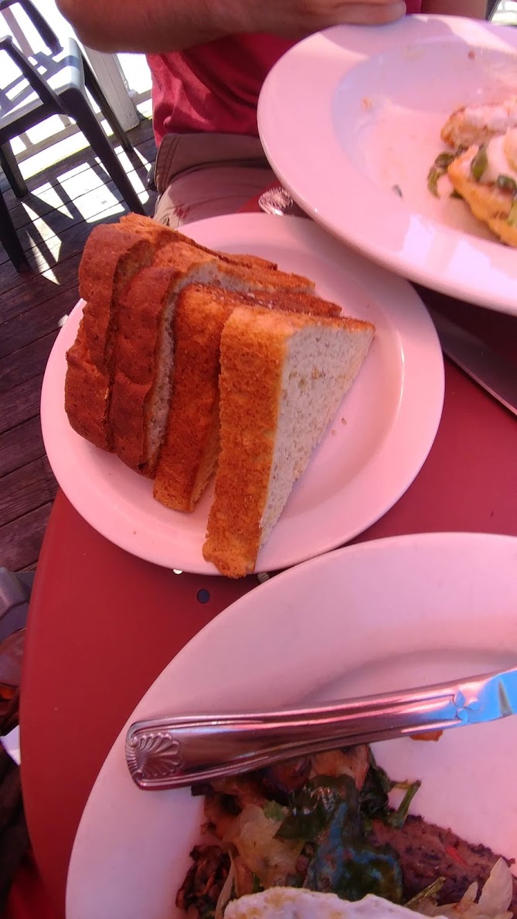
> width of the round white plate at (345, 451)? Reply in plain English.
Around 18 cm, I'd say.
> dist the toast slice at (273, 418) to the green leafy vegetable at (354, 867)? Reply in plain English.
Around 17 cm, point to point.
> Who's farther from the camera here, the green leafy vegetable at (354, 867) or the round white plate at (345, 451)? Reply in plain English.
The more distant is the round white plate.
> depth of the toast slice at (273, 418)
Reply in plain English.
Its depth is about 29 cm.
